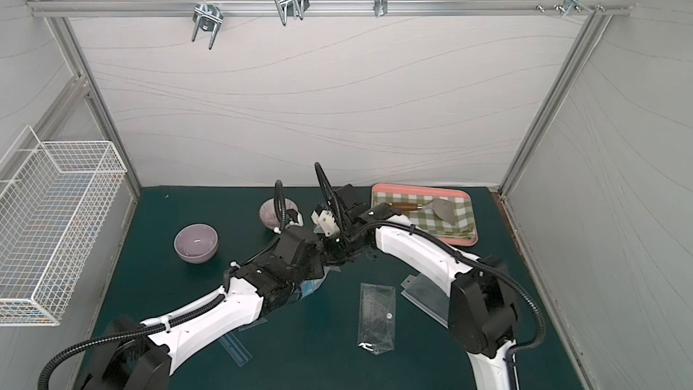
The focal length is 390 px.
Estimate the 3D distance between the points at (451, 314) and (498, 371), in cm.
12.2
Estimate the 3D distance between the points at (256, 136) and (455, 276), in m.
0.738
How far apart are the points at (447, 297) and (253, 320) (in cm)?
29.3
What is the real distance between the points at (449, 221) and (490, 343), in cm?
64.2
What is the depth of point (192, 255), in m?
1.034
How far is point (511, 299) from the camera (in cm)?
57.8
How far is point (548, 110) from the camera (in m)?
1.026
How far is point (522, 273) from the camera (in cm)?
106.2
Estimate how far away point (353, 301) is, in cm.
98.5
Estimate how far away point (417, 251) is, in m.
0.627
